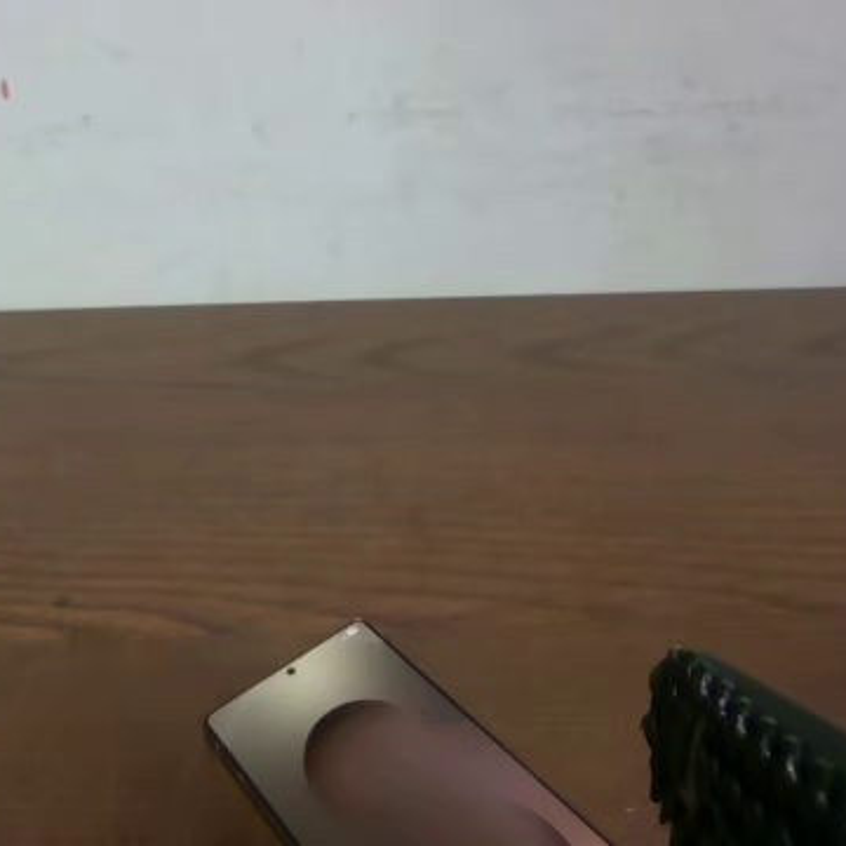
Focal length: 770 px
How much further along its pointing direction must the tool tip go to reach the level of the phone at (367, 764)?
0.110 meters
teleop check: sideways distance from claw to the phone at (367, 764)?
right by 0.019 meters
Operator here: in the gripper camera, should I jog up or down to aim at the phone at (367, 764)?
down
